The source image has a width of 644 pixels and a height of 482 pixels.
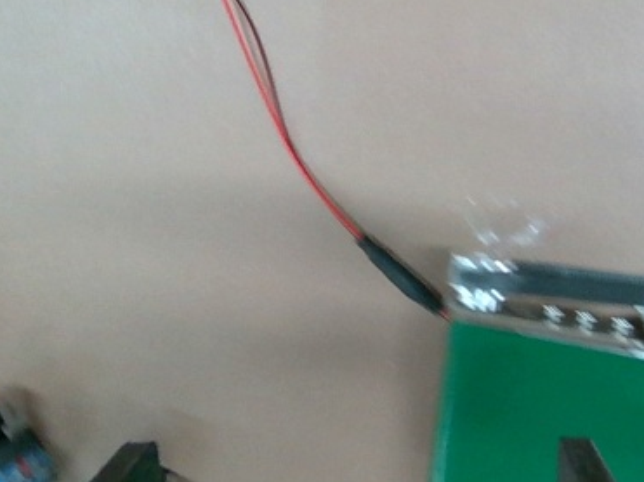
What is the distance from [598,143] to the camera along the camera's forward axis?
32.0 cm

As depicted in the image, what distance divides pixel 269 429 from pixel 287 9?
0.800ft

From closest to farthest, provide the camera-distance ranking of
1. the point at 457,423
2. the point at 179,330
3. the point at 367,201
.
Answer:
the point at 457,423 → the point at 367,201 → the point at 179,330

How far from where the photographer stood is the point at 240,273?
405 millimetres

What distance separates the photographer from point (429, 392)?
1.221 feet

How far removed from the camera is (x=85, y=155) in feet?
1.424

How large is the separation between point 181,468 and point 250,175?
19.1cm

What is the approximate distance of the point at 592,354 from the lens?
0.269 metres

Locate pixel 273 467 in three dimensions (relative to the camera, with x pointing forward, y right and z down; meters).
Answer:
(0.416, -0.028, 0.135)

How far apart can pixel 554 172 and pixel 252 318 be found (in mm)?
193

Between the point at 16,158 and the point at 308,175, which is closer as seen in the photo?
the point at 308,175

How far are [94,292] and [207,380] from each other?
3.67 inches

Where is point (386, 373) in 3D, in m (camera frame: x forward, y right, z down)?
(0.380, 0.037, 0.074)

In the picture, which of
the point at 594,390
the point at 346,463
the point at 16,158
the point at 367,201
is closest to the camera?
the point at 594,390

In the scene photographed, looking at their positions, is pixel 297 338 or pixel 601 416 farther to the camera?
pixel 297 338

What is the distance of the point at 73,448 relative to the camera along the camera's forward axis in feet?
1.544

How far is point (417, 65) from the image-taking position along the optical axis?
349 millimetres

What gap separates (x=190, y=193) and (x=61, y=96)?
0.107 m

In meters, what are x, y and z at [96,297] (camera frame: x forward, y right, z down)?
(0.446, -0.141, 0.035)

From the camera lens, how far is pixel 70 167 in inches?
17.31

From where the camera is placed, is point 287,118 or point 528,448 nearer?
point 528,448

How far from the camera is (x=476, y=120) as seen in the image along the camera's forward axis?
0.341m

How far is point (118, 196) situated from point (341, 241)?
14.7cm
